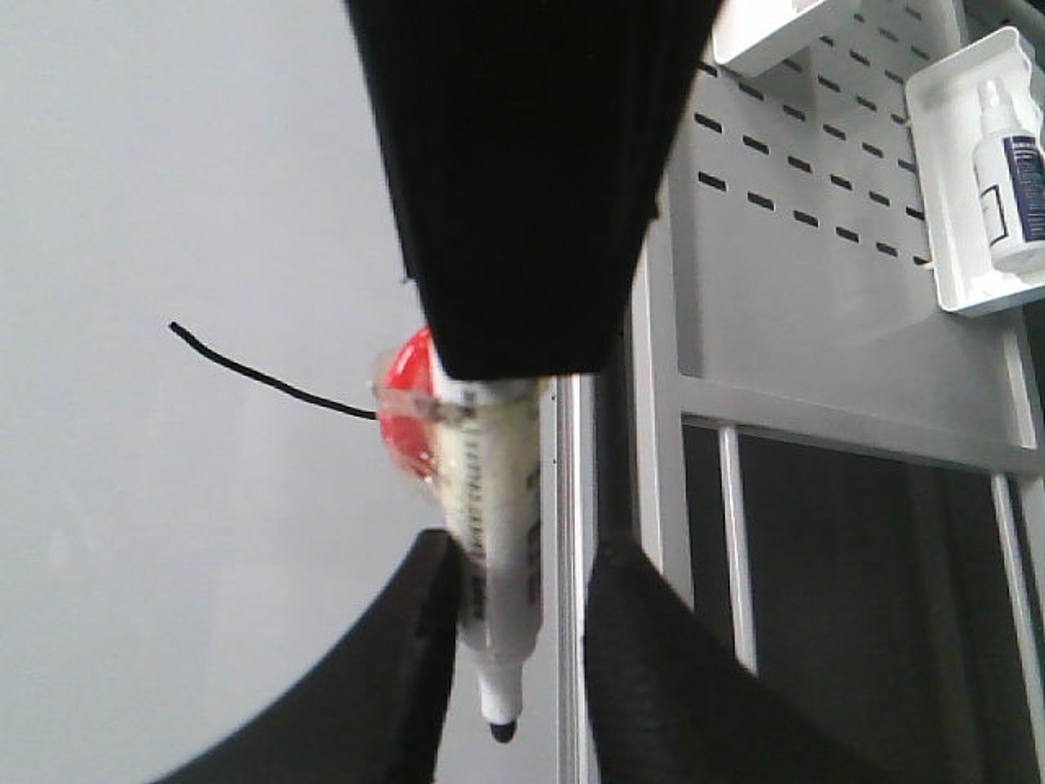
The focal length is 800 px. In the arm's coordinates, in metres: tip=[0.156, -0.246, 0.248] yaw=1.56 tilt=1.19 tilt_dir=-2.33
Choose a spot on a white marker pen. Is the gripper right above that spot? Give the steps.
White marker pen: at (487, 433)
Spot straight below the gripper: (520, 587)
Gap right in the picture ~ 0.011 m, after correcting for the viewing angle (in raw pixels, the point is left of the landing spot)
Gap up in the picture ~ 0.019 m
Picture right, in the arm's axes = (cos(yaw), sin(yaw)) = (cos(1.56), sin(1.56)) = (0.011, 1.000)
Picture up, in the arm's axes = (-sin(yaw), cos(yaw)) = (-1.000, 0.011)
Move = gap right * picture right + gap up * picture up = 0.011 * (0.011, 1.000) + 0.019 * (-1.000, 0.011) = (-0.019, 0.011) m
Goal = tip + move = (0.156, -0.246) + (-0.019, 0.011) = (0.137, -0.235) m
Distance to move = sqrt((-0.019)**2 + 0.011**2) = 0.022 m
Lined up (within 0.02 m)? 0.022 >= 0.02, so no
